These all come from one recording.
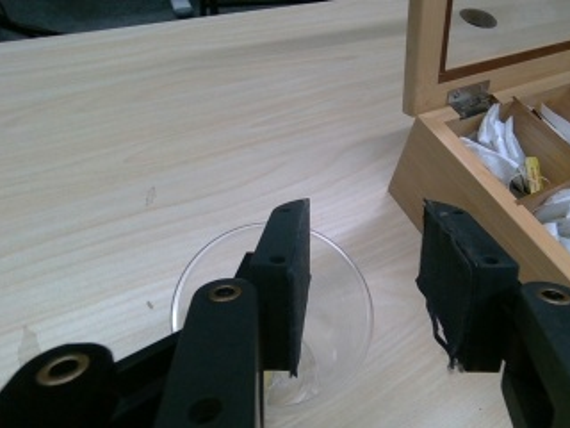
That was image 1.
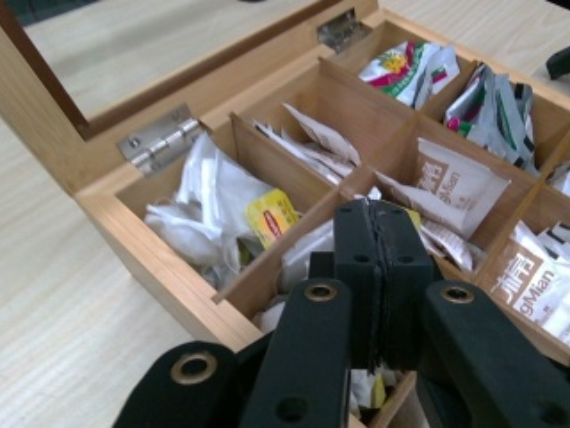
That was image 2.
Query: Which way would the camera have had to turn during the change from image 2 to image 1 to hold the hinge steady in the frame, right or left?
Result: Right
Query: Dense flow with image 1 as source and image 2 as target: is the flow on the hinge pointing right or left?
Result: Left
